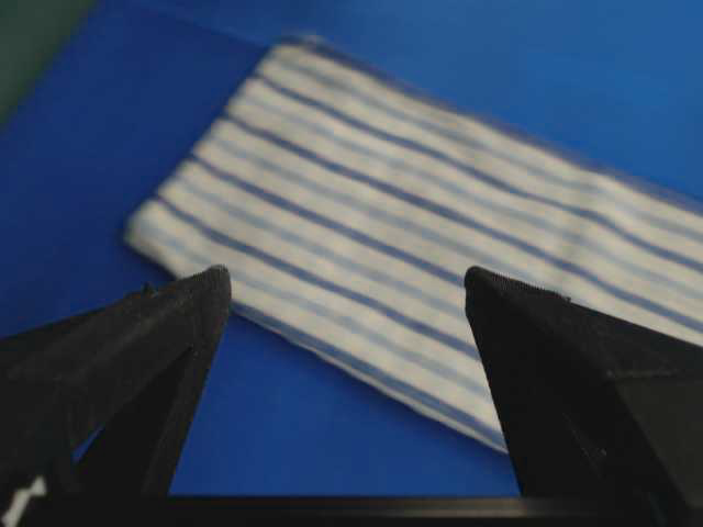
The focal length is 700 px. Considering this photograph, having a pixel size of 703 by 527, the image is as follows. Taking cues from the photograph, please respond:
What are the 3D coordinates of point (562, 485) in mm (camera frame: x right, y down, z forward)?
(39, 39, 121)

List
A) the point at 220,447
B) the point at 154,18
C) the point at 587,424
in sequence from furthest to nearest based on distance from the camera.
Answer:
the point at 154,18 > the point at 220,447 > the point at 587,424

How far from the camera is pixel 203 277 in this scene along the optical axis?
5.94 inches

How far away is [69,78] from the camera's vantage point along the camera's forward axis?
0.324 meters

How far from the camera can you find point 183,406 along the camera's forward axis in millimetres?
138

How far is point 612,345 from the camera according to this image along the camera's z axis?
0.347 ft

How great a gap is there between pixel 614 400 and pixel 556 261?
0.193 m

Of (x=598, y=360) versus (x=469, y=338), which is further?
(x=469, y=338)

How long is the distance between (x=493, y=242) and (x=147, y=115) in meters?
0.164

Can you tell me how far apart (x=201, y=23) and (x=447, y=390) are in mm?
212

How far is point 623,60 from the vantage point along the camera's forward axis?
0.332 metres

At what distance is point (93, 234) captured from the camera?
29.4 cm

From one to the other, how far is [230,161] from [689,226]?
0.621 ft

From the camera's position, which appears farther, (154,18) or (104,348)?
(154,18)

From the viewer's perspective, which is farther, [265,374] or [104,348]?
[265,374]

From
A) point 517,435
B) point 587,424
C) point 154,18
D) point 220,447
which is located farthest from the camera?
point 154,18

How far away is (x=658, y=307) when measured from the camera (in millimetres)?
268

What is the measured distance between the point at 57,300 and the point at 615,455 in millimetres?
244

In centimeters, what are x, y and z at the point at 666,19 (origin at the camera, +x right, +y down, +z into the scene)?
(16.2, -11.9, 34.4)

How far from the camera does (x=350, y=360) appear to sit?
0.256 m

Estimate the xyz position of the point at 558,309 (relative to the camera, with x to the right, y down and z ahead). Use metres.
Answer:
(0.039, 0.009, 0.125)

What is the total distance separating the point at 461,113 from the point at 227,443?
0.552 feet

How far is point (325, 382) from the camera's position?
0.871 ft
